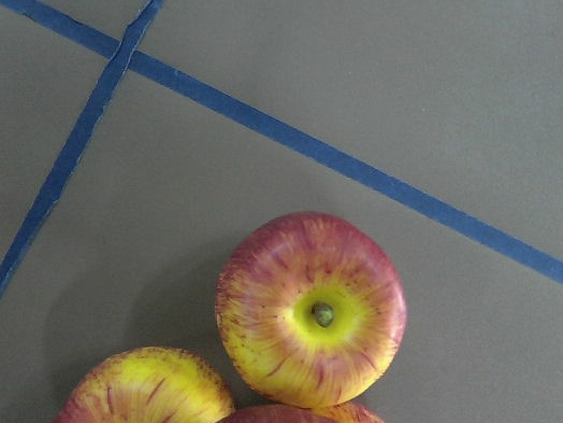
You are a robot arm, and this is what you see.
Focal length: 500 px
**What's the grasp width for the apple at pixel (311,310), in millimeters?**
66 mm

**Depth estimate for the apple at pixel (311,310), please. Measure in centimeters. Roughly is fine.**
17 cm

